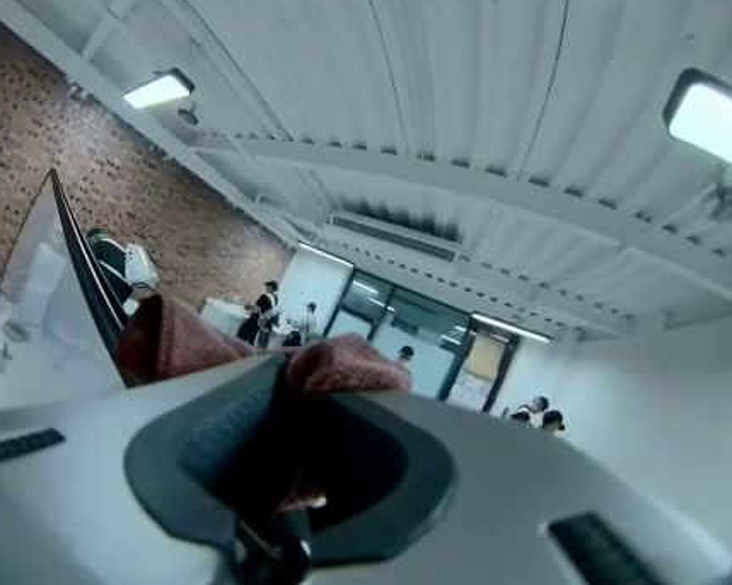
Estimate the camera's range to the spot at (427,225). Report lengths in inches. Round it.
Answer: 107 in.
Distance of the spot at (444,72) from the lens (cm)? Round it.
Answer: 93 cm.
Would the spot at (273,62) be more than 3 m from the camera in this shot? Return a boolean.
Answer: False
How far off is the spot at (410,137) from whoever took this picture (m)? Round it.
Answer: 1.46 m.
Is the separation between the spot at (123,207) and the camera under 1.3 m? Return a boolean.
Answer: False
